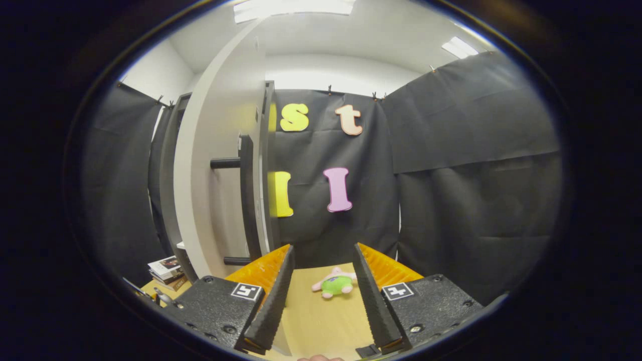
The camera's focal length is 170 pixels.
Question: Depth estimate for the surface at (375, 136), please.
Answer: 112.9 centimetres

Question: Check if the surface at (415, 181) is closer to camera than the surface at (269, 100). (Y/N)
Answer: N

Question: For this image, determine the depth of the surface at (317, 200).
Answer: 104.7 centimetres

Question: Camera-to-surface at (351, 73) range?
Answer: 116.2 centimetres

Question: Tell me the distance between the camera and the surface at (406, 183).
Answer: 100.4 centimetres

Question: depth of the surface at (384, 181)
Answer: 109.8 centimetres

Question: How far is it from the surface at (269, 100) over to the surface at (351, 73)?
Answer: 118.6 centimetres

